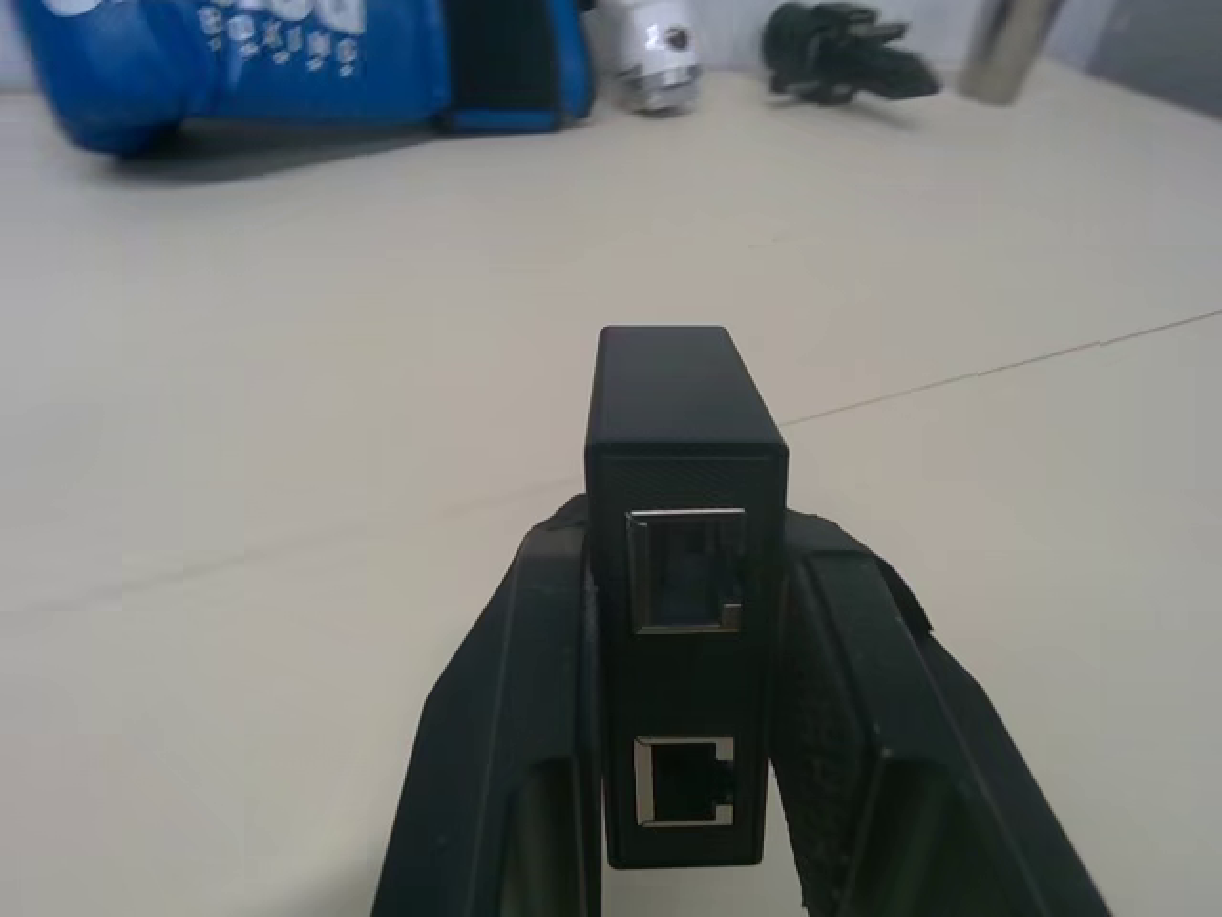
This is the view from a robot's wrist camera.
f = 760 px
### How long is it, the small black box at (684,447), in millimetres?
I make the small black box at (684,447) about 66 mm.

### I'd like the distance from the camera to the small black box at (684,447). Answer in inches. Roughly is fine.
Approximately 3 in.

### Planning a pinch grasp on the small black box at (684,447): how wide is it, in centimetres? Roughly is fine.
Close to 2 cm.

